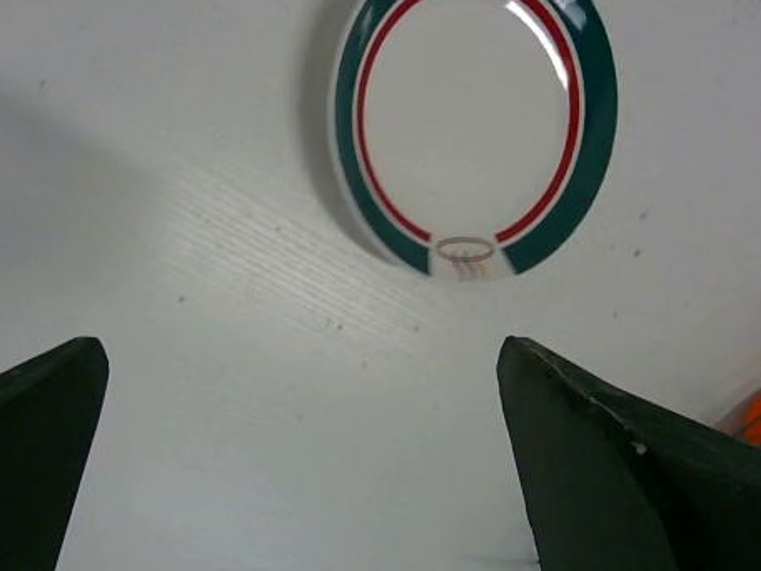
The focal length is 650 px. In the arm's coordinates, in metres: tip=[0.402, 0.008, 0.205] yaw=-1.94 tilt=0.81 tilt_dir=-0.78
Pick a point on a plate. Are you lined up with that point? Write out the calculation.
Plate: pixel (476, 99)
Where the gripper would land if lowered vertically: (159, 248)
Error right in the image ≈ 0.185 m
Error up in the image ≈ 0.078 m
Image right, in the arm's axes = (cos(yaw), sin(yaw)) = (cos(-1.94), sin(-1.94)) = (-0.361, -0.933)
Image up, in the arm's axes = (-sin(yaw), cos(yaw)) = (0.933, -0.361)
Move = error right · image right + error up · image up = 0.185 · (-0.361, -0.933) + 0.078 · (0.933, -0.361) = (0.006, -0.201) m
New position = tip + move = (0.402, 0.008) + (0.006, -0.201) = (0.408, -0.193) m
Distance to move = √(0.006² + (-0.201)²) = 0.201 m
Lined up (within 0.02 m)? 0.201 ≥ 0.02, so no
